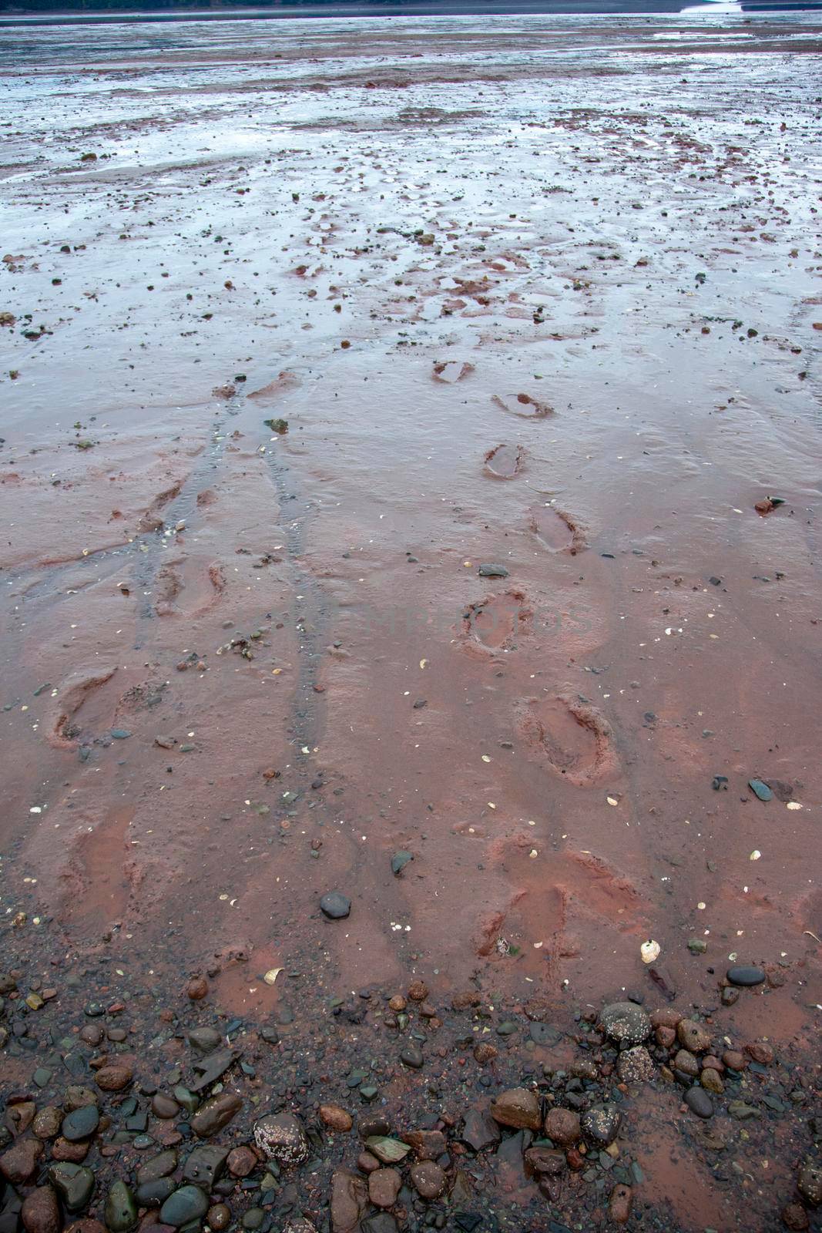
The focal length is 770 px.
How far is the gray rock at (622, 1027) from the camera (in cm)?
254.3
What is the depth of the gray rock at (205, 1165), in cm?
222.1
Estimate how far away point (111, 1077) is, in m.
2.412
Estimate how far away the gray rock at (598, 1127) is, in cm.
230.5
